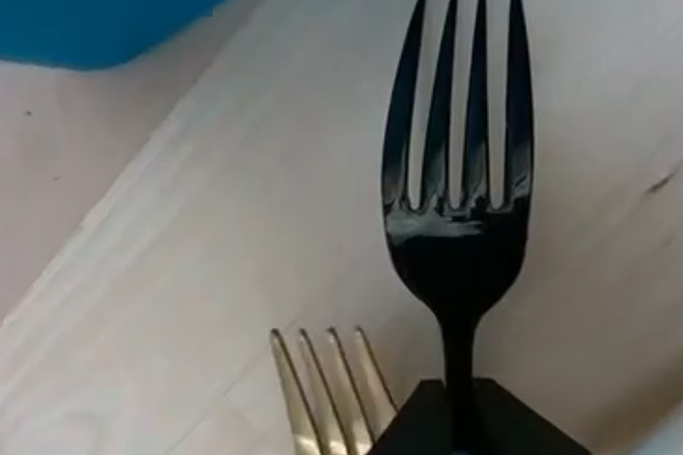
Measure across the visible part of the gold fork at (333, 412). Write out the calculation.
Actual span ≈ 2.1 cm
Endpoints: (290, 421), (393, 402)
Span in pixels = √((393 − 290)² + (421 − 402)²) = 105 px
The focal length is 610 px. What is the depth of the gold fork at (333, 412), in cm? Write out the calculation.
Distance from the camera = focal length × actual span ÷ span in pixels = 610 × 2.1 ÷ 105 = 12.2 cm
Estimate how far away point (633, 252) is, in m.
0.10
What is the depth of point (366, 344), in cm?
11.4
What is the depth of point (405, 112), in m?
0.11
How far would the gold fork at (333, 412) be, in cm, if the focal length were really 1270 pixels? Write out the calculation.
Distance from the camera = focal length × actual span ÷ span in pixels = 1270 × 2.1 ÷ 105 = 25.4 cm
